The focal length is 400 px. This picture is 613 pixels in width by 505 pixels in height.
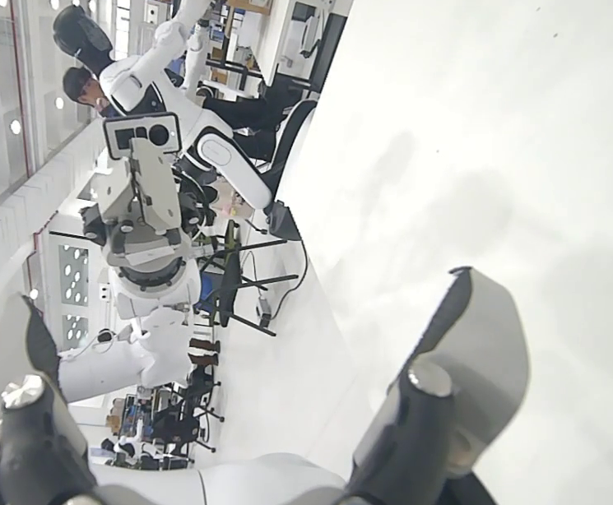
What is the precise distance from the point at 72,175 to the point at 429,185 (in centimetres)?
669.3

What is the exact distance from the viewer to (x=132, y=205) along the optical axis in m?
0.229

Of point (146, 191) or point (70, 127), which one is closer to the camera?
point (146, 191)

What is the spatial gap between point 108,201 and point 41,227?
628.8 centimetres

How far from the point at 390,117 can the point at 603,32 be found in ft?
0.611

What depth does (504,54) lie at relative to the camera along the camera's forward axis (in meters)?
0.279

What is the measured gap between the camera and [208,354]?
4.411m

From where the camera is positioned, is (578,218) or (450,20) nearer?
(578,218)

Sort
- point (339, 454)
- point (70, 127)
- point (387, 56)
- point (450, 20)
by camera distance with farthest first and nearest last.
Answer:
point (70, 127) → point (339, 454) → point (387, 56) → point (450, 20)

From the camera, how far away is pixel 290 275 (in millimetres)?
2612

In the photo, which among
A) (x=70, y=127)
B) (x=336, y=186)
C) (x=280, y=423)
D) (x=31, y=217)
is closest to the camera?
(x=336, y=186)

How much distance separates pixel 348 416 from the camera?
1712mm

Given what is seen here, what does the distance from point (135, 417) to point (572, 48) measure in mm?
4523

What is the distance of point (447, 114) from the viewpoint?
1.045 feet

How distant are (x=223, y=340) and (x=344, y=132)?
14.058 ft

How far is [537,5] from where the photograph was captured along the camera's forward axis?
26.3 cm

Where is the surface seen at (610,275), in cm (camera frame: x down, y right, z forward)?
(1.2, 12.9, 19.4)

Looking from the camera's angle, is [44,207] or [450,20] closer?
[450,20]

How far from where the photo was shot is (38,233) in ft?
16.538

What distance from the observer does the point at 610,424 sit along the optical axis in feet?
0.586

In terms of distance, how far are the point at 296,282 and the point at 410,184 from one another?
90.49 inches

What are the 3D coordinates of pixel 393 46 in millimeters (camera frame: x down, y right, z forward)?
(-208, 83, 416)

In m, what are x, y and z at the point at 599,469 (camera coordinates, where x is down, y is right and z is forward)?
(0.092, 0.119, 0.178)
